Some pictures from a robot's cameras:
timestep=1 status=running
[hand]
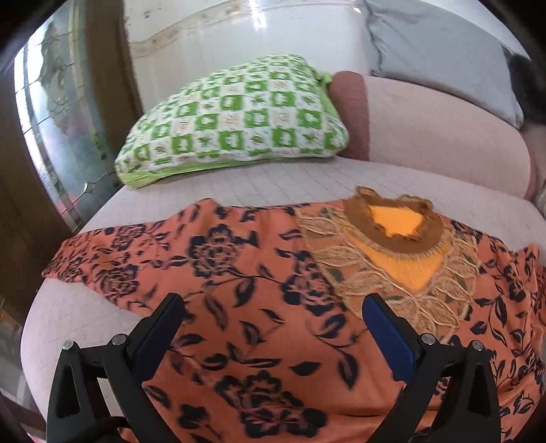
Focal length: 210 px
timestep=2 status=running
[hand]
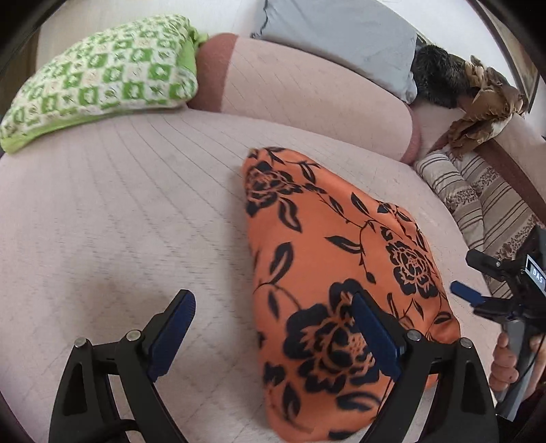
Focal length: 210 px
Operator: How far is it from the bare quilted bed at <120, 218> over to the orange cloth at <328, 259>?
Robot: 0.206 m.
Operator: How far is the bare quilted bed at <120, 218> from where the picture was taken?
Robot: 0.178 m.
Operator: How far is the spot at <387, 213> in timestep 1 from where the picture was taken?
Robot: 0.265 m.
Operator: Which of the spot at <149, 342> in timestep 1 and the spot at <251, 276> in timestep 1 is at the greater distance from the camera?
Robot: The spot at <251, 276> in timestep 1.
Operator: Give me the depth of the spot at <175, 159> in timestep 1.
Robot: 0.371 m.
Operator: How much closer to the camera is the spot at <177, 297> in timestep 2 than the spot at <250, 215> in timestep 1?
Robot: 0.165 m.
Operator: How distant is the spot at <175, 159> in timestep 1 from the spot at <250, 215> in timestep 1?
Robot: 0.236 m.
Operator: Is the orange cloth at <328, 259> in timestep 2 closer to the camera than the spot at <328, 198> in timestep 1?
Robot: Yes.
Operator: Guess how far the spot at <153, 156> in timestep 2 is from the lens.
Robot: 0.254 m.
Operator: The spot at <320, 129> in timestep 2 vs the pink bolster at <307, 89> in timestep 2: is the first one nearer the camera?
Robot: No.
